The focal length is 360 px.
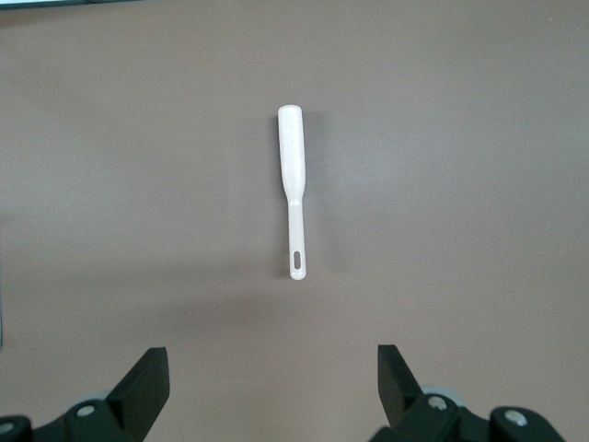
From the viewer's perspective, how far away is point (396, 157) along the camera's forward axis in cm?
61.5

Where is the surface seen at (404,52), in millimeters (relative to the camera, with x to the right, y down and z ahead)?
(184, -291, 605)

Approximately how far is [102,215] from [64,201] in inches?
2.80

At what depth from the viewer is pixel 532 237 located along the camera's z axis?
620mm

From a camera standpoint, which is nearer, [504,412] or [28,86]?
[504,412]

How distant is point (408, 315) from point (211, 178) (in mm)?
422

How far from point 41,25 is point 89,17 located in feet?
0.273

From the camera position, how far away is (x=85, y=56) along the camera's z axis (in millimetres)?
609

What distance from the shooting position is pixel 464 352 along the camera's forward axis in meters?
0.633

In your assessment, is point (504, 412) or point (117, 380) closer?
point (504, 412)

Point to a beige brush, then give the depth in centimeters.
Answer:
[293,184], 56.8 centimeters

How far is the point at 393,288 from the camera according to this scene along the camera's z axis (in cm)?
62.7

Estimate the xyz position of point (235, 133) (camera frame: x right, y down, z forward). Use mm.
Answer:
(-106, -153, 615)

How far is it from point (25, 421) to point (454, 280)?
0.630 meters

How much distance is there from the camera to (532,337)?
2.068 ft

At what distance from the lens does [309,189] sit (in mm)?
618

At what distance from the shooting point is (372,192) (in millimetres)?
618
